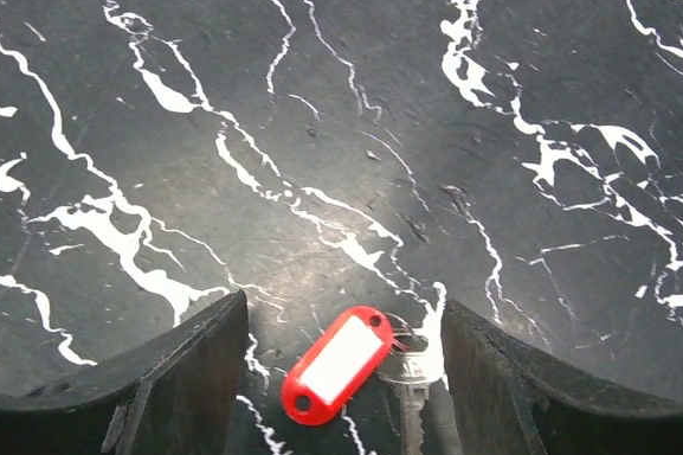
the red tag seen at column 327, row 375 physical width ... 0.8 in
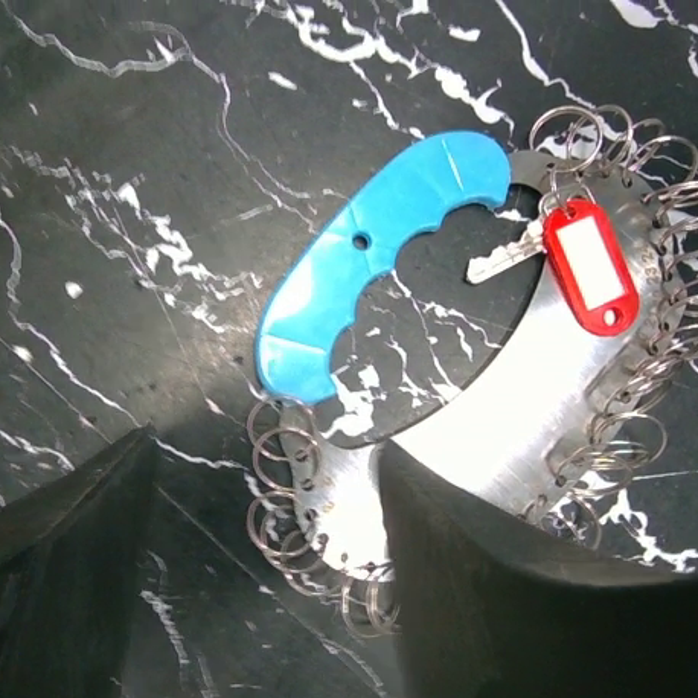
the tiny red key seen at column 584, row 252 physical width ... 1.0 in
